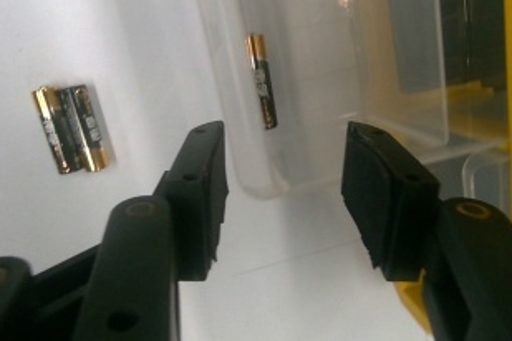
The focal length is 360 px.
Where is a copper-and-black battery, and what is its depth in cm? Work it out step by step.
Position in the image: (50, 108)
Endpoints: (44, 86), (70, 171)
Size in pixels = √((70 − 44)² + (171 − 86)²) = 89 px
True size ≈ 4.9 cm
Depth = focal length × true size / size in pixels = 360 × 4.9 / 89 = 19.8 cm
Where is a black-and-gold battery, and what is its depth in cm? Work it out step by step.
Position in the image: (75, 96)
Endpoints: (72, 86), (98, 170)
Size in pixels = √((98 − 72)² + (170 − 86)²) = 88 px
True size ≈ 4.9 cm
Depth = focal length × true size / size in pixels = 360 × 4.9 / 88 = 20.0 cm
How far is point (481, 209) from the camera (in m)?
0.07
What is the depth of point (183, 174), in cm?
7.9
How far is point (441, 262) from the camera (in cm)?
7.0
